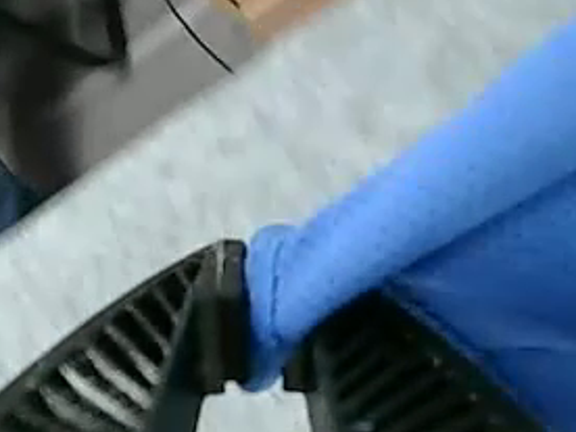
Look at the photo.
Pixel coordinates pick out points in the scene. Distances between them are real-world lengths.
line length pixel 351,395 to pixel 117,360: 2.6 cm.
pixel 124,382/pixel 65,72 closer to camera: Pixel 124,382.
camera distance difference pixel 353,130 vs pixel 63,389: 21.3 cm.
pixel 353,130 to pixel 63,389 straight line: 22.2 cm.
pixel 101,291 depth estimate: 37.9 cm.
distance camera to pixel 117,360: 10.7 cm.
